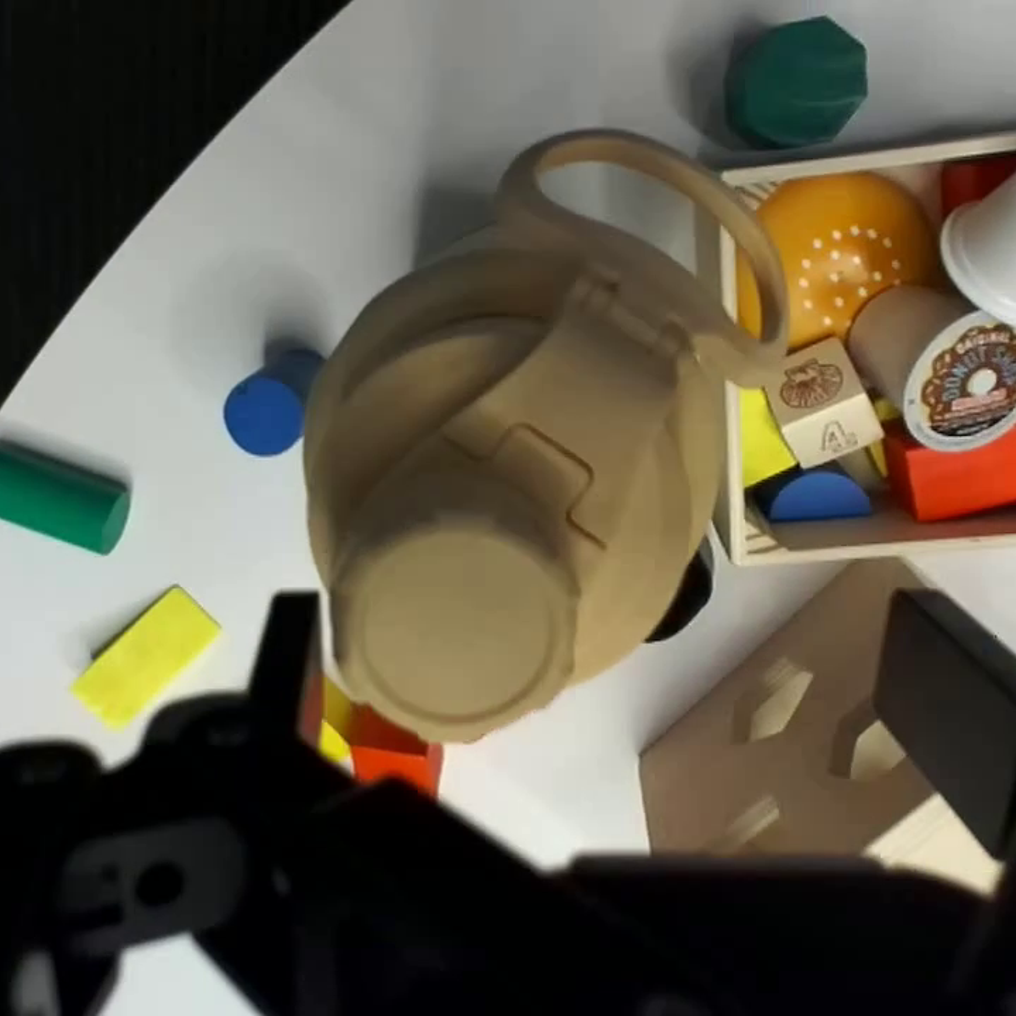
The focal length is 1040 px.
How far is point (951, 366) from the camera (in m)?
0.32
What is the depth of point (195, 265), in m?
0.41
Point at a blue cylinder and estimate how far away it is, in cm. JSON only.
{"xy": [265, 404], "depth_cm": 36.2}
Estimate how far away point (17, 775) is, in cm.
10.5
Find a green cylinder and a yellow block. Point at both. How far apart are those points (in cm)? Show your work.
Green cylinder: at (34, 491), depth ≈ 42.7 cm
Yellow block: at (172, 632), depth ≈ 45.7 cm
Difference in the image plane ≈ 8.0 cm
Depth difference = 45.7 − 42.7 = 3.0 cm
Distance = √(difference in the image plane² + depth difference²) = √(8.0² + 3.0²) = 8.5 cm
